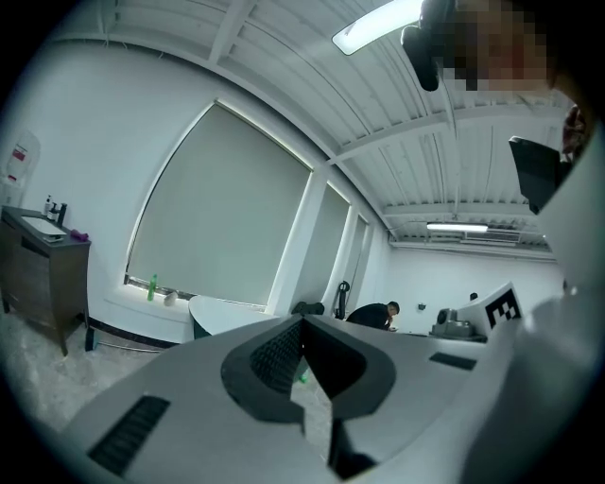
(1) How much farther than the surface at [292, 245] is the surface at [365, 273] from the camera?
(a) 1.08 m
(b) 0.54 m
Solution: a
(2) Tell me how far into the scene the surface at [398, 190] sits, measured from the camera.
(a) 2.25 m
(b) 3.59 m
Solution: a
(3) Please tell me the depth of the surface at [384, 154] as seen from the camera.
(a) 1.69 m
(b) 3.38 m
Solution: a
(4) the camera and the surface at [322, 210] less than 4.6 m apart?
(a) No
(b) Yes
Solution: b
(5) Compared with the surface at [391, 236], is the surface at [389, 148] closer to the camera?
(a) Yes
(b) No
Solution: a
